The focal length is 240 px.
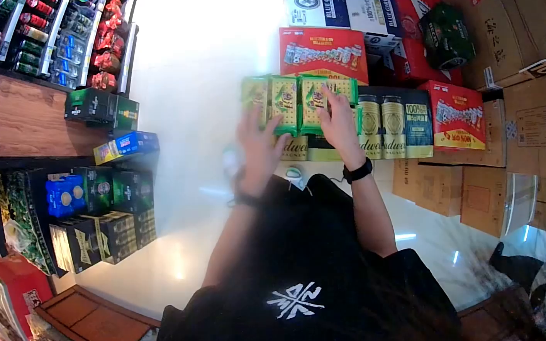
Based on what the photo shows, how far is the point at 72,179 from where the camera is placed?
931 mm

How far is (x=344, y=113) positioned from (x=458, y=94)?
0.51 metres

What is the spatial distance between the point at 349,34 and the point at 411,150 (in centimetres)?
40.9

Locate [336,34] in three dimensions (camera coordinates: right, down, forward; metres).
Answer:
(0.213, -0.426, 0.648)

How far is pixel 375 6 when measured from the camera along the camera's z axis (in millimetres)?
629

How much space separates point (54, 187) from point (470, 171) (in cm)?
194.6

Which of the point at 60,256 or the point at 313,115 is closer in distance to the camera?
the point at 313,115

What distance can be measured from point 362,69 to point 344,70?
61 millimetres

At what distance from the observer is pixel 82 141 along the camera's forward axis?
3.704ft

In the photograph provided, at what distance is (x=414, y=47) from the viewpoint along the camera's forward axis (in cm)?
63.6

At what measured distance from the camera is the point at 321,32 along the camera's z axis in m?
0.65

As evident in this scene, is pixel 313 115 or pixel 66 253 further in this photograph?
pixel 66 253

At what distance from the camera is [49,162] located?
0.90m

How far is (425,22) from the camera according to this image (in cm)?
58.8

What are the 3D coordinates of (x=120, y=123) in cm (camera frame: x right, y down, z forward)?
(-102.0, -30.3, 133.7)

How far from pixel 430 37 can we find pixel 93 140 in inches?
71.23

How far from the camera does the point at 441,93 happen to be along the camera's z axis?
0.59 metres

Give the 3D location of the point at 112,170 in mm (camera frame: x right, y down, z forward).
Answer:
(-980, 18, 1224)

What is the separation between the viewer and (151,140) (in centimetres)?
140.4

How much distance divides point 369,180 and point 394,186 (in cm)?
110.6
